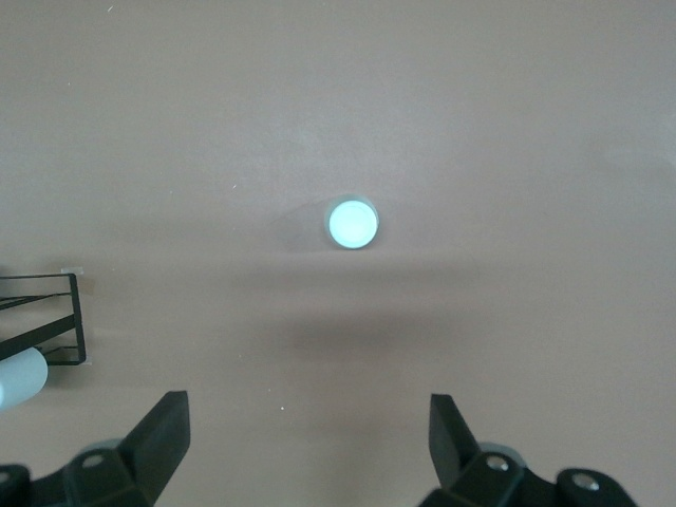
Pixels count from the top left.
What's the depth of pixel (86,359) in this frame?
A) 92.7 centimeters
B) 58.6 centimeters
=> B) 58.6 centimeters
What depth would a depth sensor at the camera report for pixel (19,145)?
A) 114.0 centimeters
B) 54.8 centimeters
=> B) 54.8 centimeters
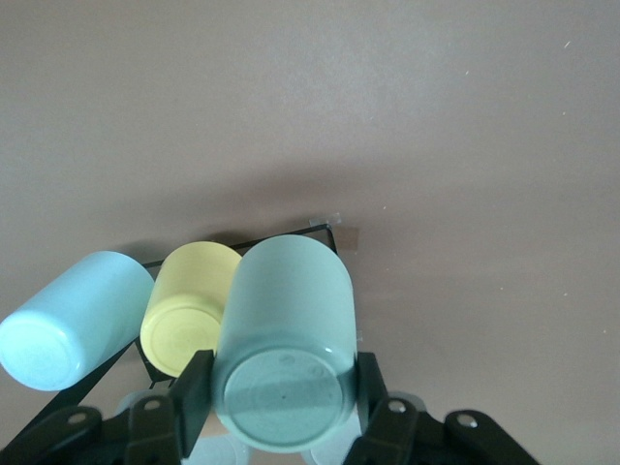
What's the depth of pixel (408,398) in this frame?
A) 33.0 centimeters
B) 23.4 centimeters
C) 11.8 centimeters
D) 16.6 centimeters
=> C) 11.8 centimeters
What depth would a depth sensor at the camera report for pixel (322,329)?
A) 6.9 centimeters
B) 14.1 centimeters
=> B) 14.1 centimeters
